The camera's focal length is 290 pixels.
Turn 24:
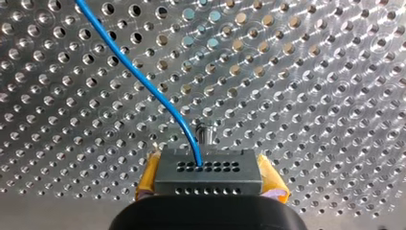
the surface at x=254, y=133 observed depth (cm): 26.9
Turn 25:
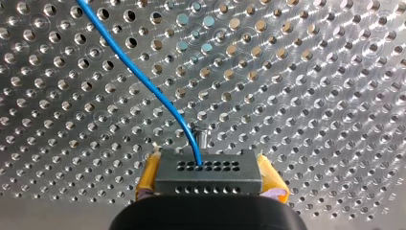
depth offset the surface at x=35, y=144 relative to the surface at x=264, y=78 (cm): 3.8
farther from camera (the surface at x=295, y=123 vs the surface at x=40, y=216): surface at x=40, y=216
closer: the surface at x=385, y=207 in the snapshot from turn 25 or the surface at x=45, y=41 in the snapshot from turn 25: surface at x=45, y=41 in the snapshot from turn 25
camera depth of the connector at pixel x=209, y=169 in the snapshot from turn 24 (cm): 12.4
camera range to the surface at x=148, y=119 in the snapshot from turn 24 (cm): 26.5
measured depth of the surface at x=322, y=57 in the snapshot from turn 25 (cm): 23.3
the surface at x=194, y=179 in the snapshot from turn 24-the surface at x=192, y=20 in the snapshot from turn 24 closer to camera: surface at x=194, y=179 in the snapshot from turn 24
